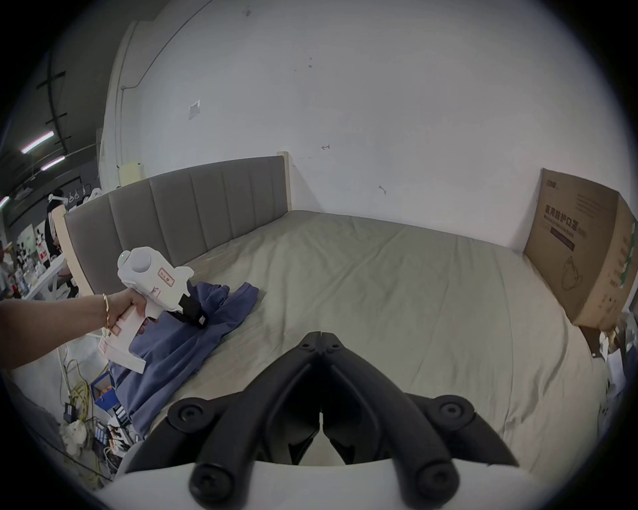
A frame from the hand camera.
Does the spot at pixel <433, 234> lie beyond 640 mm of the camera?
Yes.
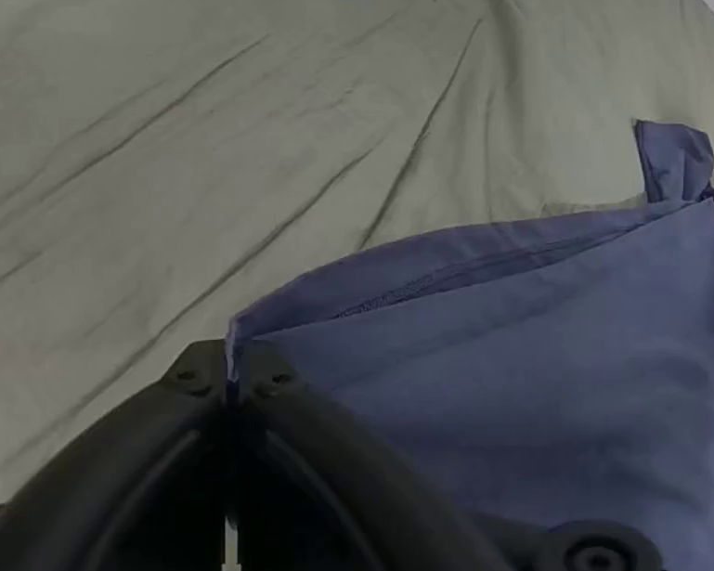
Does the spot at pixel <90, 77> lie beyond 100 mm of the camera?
Yes.
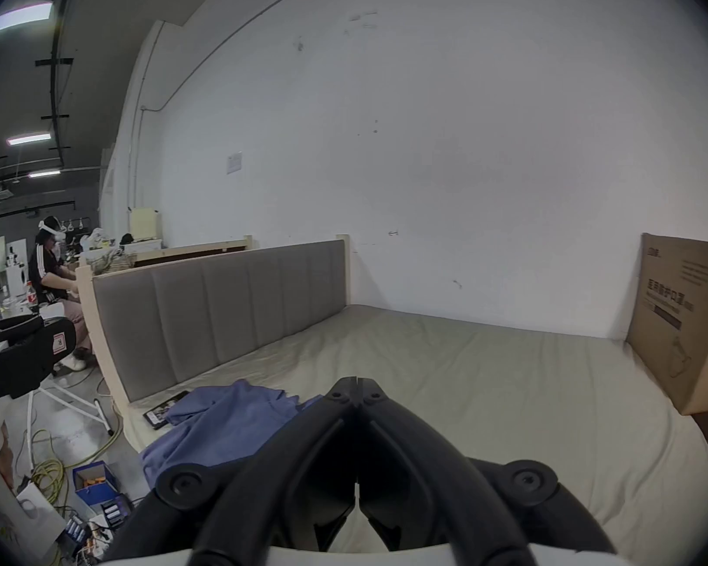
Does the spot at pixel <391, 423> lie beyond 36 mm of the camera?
Yes.
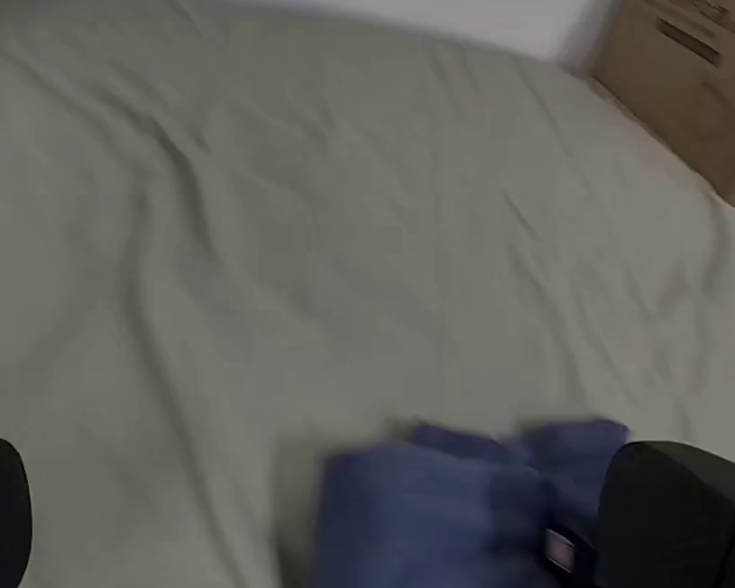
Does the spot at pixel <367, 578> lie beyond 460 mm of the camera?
No.
